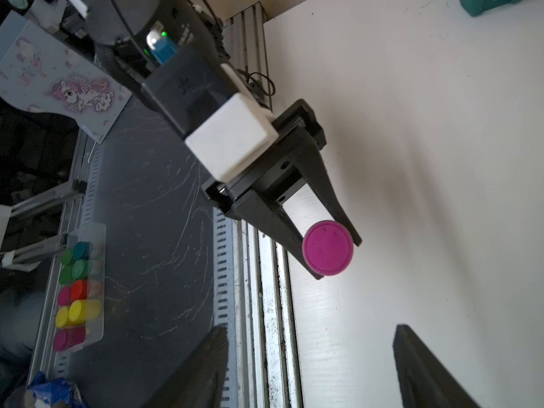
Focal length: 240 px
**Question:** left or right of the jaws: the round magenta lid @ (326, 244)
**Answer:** right

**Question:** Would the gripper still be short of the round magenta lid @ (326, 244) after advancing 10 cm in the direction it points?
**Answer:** no

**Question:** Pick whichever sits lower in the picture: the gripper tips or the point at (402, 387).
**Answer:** the point at (402, 387)

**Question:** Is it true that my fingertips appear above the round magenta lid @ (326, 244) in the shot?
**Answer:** no

